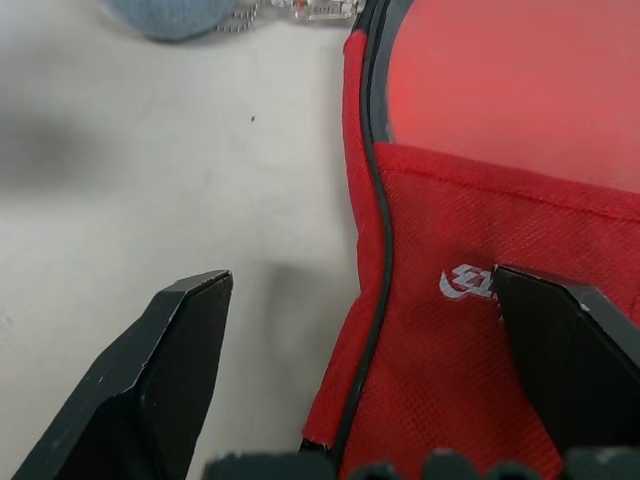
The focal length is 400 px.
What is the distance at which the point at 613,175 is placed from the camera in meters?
0.117

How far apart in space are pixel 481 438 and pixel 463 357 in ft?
0.058

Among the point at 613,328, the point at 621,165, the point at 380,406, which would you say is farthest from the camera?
the point at 621,165

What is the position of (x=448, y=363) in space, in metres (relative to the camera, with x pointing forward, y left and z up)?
(0.094, -0.032, -0.030)

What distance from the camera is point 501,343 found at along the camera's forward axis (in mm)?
95

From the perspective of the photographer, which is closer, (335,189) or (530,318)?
(530,318)

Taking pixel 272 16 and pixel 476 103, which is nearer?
pixel 476 103

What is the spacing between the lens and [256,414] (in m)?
0.110

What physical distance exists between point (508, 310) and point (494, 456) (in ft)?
0.106

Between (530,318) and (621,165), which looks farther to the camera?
(621,165)

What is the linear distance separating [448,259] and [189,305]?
0.220ft

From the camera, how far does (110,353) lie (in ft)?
0.211

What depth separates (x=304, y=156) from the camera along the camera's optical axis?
0.477 feet

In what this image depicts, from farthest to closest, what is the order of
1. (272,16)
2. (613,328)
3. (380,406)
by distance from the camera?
(272,16) → (380,406) → (613,328)

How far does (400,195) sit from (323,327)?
0.150ft

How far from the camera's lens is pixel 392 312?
100mm

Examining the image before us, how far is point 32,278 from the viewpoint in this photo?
13.3cm

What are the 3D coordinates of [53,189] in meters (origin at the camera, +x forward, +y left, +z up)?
(0.148, 0.099, 0.019)

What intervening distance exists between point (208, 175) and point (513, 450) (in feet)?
0.407

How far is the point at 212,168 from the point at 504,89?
0.342 feet

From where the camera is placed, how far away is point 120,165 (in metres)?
0.151

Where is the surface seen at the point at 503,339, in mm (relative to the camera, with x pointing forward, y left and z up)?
(96, -46, -24)

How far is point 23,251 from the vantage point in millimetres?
137
